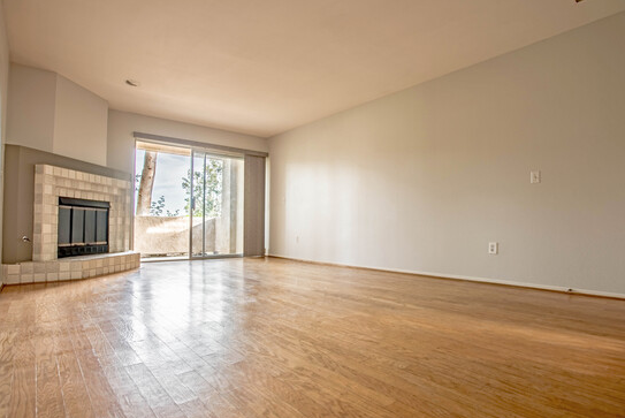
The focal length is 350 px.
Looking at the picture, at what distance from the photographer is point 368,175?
5184 mm

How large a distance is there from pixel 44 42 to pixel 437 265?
16.0ft

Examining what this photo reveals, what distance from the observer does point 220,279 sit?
4052 millimetres

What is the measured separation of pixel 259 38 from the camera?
349 centimetres

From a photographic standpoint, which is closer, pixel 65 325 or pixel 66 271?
pixel 65 325

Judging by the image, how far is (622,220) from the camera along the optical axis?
2.93m

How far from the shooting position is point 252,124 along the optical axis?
255 inches

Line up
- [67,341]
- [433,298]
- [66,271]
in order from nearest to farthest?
1. [67,341]
2. [433,298]
3. [66,271]

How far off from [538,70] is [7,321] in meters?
4.86

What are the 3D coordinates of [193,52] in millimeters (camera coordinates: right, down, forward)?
(-1261, -1663, 3774)

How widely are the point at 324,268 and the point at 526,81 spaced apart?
3.38m

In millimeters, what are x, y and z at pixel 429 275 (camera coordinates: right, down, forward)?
(1450, 828, 4220)

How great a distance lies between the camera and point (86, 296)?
3.01 metres

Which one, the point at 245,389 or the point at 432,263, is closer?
the point at 245,389

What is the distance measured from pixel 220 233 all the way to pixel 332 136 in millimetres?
2850

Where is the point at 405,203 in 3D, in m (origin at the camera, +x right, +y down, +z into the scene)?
(1.25, -0.07, 4.61)

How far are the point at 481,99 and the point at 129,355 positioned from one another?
407 centimetres

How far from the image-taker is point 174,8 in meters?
3.02

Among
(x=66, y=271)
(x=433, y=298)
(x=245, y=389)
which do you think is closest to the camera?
(x=245, y=389)

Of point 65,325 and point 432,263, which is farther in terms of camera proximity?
point 432,263

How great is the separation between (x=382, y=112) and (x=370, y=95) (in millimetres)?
303

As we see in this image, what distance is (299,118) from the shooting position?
19.9 feet

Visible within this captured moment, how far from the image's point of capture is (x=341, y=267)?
5.31 m
